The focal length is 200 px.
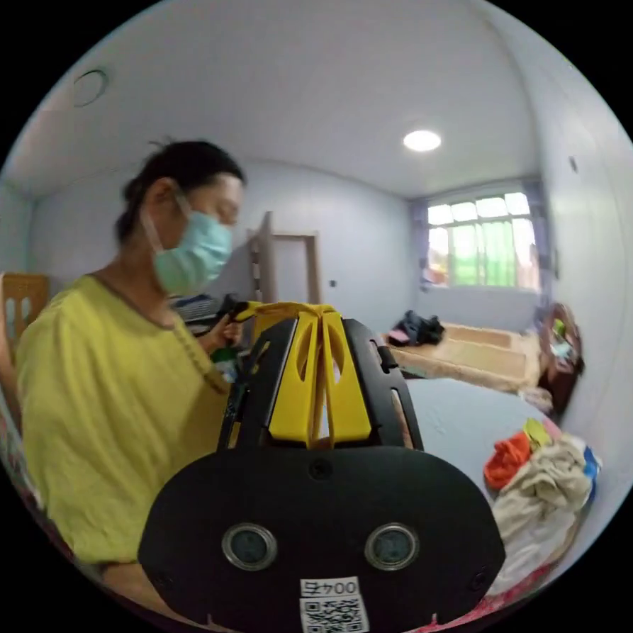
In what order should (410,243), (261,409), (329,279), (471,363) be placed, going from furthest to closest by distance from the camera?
(410,243) > (329,279) > (471,363) > (261,409)

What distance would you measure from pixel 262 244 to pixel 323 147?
1.52 m

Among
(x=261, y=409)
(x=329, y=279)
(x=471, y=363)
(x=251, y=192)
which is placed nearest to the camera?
(x=261, y=409)

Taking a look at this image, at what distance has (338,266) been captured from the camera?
2.92 metres

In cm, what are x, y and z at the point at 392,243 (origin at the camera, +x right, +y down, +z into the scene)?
(142.0, -138.3, 342.0)

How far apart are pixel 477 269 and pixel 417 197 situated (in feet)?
6.32

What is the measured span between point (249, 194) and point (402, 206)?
9.964 ft

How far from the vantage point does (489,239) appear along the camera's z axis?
2545 millimetres

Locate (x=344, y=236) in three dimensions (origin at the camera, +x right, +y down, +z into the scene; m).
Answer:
(0.417, -1.232, 2.881)

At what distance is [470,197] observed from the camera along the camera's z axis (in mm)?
2608

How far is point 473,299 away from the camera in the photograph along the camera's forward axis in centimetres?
288.7

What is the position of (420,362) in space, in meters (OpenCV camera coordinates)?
(1.118, 0.493, 1.910)

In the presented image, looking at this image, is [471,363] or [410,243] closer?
[471,363]

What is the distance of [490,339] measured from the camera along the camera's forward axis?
79.73 inches

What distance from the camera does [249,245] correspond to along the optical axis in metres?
2.19

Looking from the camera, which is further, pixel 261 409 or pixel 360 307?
pixel 360 307

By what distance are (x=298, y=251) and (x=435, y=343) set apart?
219.5 cm

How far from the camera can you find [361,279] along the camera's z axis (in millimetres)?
3166

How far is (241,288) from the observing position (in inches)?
87.34

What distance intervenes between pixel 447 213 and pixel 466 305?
1.87m

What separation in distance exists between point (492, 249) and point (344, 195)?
9.121 feet

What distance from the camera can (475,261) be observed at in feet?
9.30

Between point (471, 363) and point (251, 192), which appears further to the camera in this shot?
point (251, 192)
